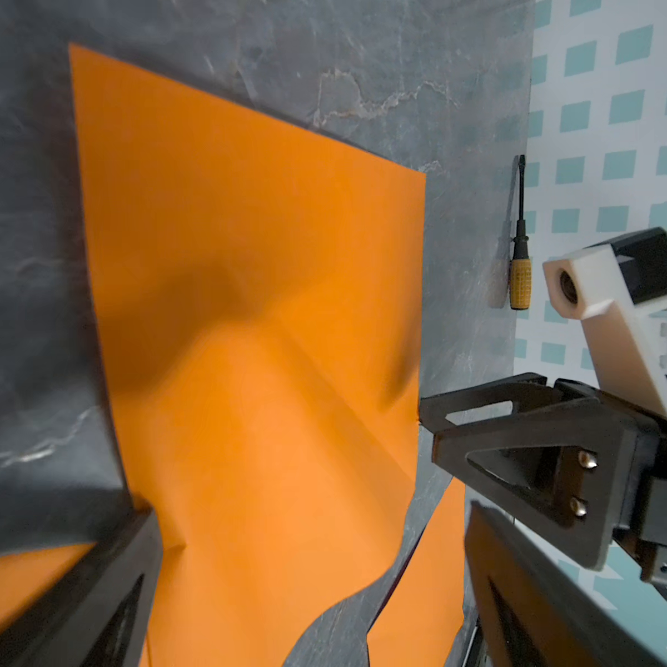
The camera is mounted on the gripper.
Relative to the claw's center line in the wrist camera, how far up or down is the top orange sheet at column 253, row 230 (centimetres)? up 6.0
What lateral offset do the fingertips have to make up to be aligned with the top orange sheet at column 253, row 230 (centimetres)? left 1.6
Estimate how far the yellow-handled screwdriver at column 519, row 260 sits to the left or right of the gripper tips. [centimetres] right 24.6
What advance is still needed to bring the fingertips level with the yellow-handled screwdriver at column 519, row 260 (centimetres)? Leave out the unit. 34.8
